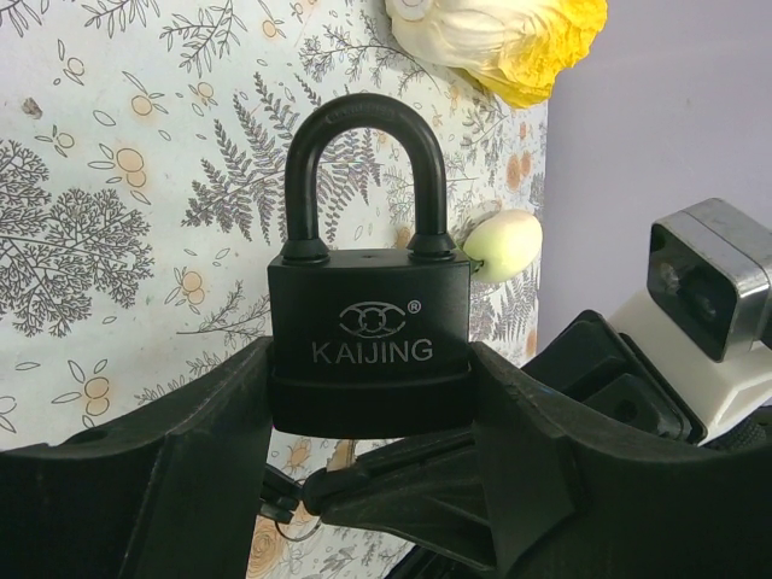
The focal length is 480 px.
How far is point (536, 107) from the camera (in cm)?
57.6
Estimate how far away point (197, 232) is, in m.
0.23
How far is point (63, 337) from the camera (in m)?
0.18
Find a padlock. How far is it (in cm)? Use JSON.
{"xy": [370, 352], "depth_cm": 12.0}
